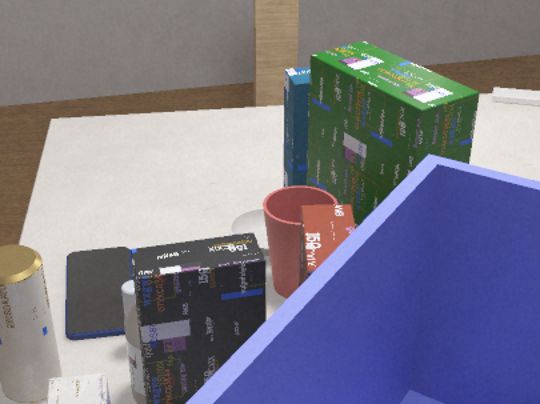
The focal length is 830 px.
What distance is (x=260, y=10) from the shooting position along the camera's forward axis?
6.160 ft

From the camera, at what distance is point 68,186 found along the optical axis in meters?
1.016

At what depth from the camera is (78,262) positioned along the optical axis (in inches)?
33.90

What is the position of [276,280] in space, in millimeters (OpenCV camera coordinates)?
(6, 78, 820)

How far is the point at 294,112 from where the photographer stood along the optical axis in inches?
34.07

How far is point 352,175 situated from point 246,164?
0.285 metres

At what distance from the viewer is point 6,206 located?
2.459m

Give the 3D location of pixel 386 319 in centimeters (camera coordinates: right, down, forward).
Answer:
(8.2, 8.4, 59.8)

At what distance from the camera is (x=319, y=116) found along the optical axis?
0.819 m

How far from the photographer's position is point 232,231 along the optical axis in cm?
89.3

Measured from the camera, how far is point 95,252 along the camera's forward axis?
0.876m

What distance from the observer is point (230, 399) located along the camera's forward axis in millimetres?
410

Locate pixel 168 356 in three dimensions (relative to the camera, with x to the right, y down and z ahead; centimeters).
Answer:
(-7.5, 11.5, 61.1)
